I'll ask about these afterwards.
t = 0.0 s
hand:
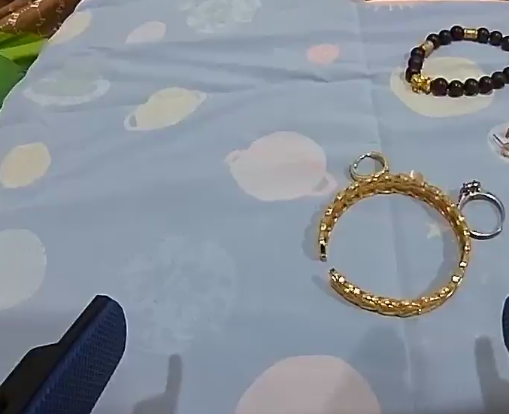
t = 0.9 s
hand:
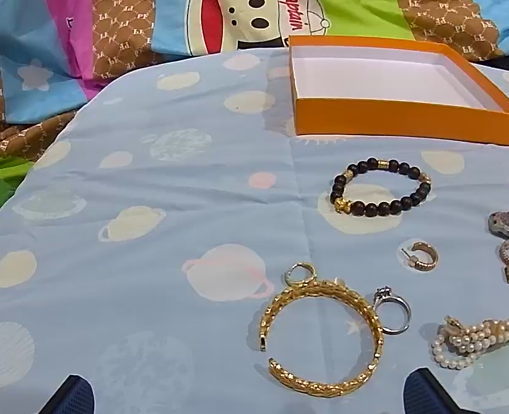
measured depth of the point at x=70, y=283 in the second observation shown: 206 millimetres
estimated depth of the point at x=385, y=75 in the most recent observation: 405 millimetres
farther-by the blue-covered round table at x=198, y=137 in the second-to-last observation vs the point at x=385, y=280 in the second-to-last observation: 65 millimetres
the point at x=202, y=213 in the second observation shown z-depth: 244 millimetres
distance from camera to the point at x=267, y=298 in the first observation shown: 169 millimetres
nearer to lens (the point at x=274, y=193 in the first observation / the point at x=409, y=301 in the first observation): the point at x=409, y=301 in the first observation
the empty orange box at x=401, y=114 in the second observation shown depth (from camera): 283 millimetres
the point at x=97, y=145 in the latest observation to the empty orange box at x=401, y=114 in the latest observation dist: 266 millimetres
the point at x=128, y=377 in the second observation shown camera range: 159 millimetres
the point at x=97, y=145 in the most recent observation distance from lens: 334 millimetres
